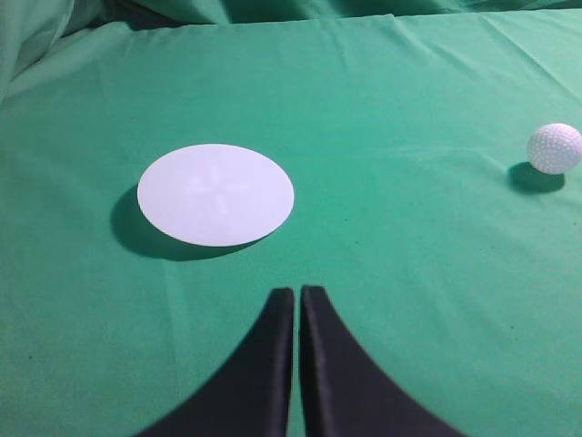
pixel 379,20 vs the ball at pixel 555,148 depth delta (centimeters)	31
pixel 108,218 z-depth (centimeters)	34
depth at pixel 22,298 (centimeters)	28
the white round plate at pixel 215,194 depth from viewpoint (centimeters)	35
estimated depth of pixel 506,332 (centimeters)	26
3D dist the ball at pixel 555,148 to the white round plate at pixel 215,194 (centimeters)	26
